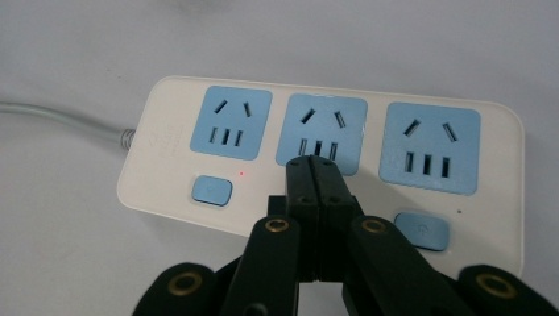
If the image were rotated 90 degrees counterclockwise, would the power strip be below or above the small blue button seen at x=212, y=188?
above
Splitting the photo down the middle, which half would be safe to throw away if the power strip is needed, left or right?
left
